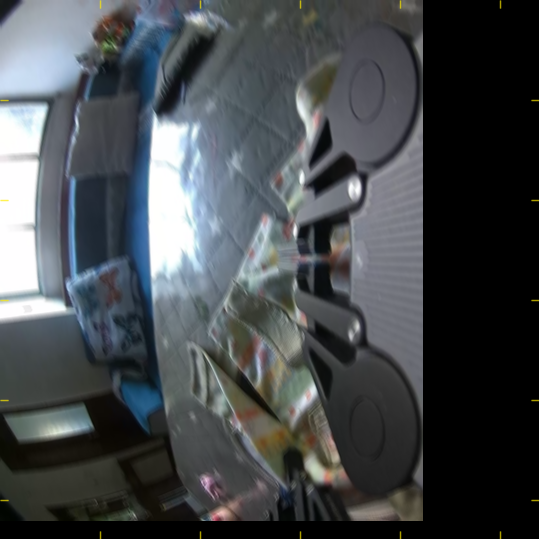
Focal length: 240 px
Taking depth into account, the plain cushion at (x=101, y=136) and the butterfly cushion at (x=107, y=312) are 1.17 m apart.
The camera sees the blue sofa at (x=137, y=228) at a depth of 1.40 m.
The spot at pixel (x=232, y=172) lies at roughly 0.26 m from the camera.
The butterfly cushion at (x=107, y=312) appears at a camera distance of 1.37 m.
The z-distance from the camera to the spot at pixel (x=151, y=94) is 1.19 m.
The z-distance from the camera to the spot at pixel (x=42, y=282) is 1.86 m.
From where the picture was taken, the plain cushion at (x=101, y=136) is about 1.33 m away.
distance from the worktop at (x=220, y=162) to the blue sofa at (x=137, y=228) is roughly 1.25 m
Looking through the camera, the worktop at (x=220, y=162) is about 0.27 m away.
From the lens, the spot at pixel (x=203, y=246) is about 0.31 m away.
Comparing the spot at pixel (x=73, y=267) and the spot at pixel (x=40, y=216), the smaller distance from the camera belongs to the spot at pixel (x=73, y=267).
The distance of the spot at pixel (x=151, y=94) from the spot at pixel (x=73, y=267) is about 1.29 m.
